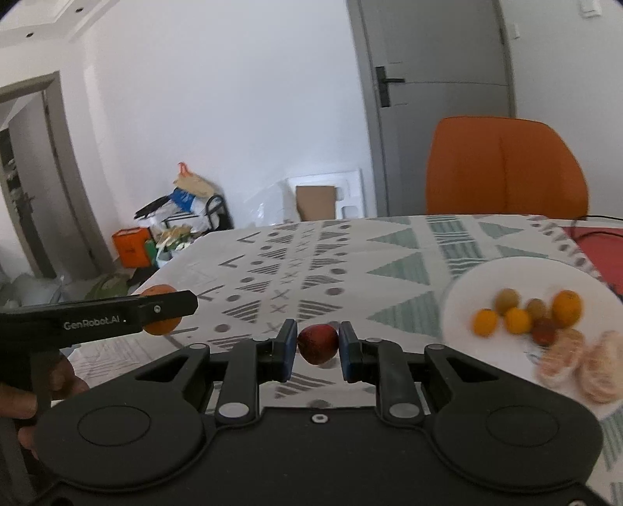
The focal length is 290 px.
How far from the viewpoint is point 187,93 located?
5.109 ft

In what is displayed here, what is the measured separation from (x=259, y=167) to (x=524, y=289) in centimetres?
171.7

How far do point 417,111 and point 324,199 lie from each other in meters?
0.750

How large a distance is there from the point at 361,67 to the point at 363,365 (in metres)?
1.632

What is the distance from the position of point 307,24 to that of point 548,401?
179.2 cm

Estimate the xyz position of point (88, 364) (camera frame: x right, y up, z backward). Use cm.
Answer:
(-30.3, -14.0, -27.0)

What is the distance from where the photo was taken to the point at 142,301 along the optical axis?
146mm

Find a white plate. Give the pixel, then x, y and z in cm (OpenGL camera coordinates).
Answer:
[467,288], at (13.8, -2.9, -24.8)

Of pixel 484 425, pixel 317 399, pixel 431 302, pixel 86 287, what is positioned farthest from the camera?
pixel 86 287

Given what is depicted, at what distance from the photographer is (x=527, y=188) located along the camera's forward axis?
594mm

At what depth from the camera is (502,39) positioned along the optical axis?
1.020 m

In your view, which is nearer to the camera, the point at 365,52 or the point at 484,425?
the point at 484,425

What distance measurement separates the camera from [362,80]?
4.444 feet

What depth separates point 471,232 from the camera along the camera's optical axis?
39.6cm

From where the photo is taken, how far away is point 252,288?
0.360 m

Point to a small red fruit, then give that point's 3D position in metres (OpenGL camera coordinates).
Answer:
[317, 343], at (-0.001, -0.036, -0.118)

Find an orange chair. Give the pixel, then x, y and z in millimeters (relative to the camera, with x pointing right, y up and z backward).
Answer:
(505, 167), at (479, 232, -613)

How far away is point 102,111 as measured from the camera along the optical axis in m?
1.687

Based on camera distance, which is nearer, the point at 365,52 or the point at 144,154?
the point at 365,52

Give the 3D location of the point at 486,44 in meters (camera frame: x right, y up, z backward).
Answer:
(0.914, 1.175, -1.074)
